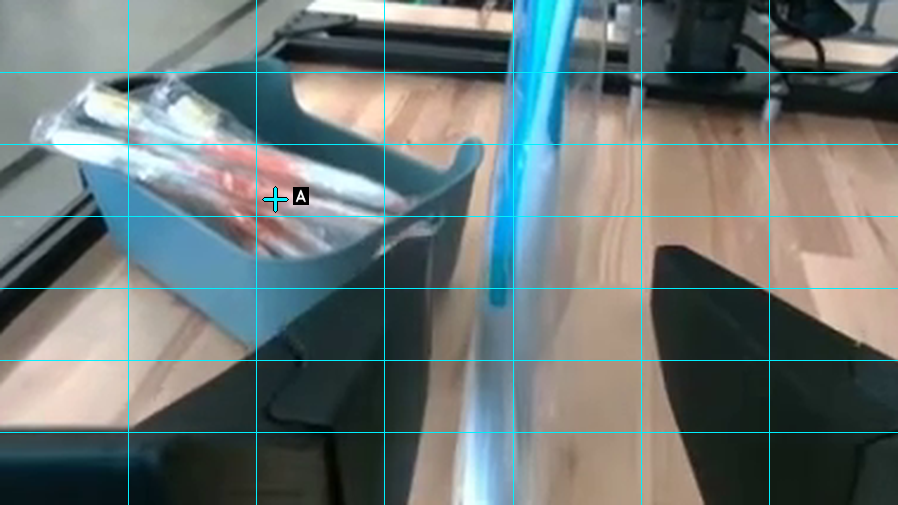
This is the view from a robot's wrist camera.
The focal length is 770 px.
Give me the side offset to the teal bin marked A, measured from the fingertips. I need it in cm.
The left/right gap between the gripper fingers and the teal bin marked A measures 11.3 cm to the left.
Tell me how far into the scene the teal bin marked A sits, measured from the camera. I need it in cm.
Looking through the camera, the teal bin marked A is about 38.3 cm away.
